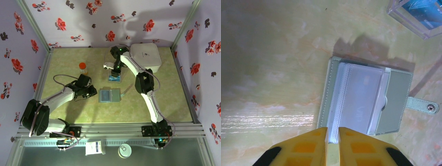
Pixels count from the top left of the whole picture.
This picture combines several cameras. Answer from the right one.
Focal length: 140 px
- Give me the side offset to the card holder at <397, 104>, measured from the fingertips.
- That's 0.102 meters to the right.
